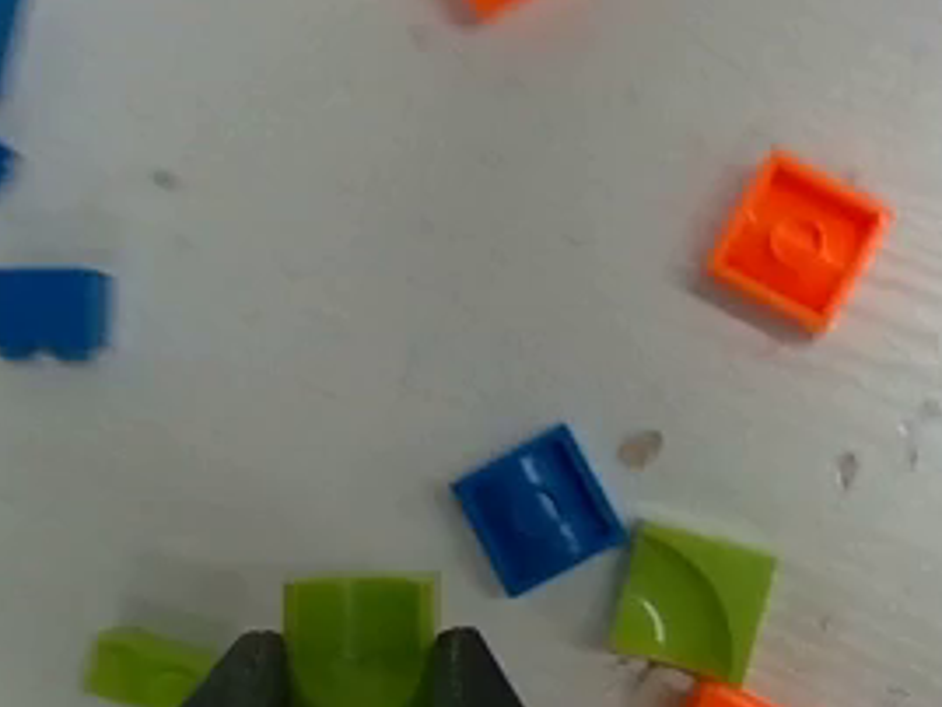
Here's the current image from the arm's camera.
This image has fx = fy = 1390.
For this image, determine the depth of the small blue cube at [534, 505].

Roughly 16.4 cm

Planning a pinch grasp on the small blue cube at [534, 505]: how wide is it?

Roughly 1.5 cm

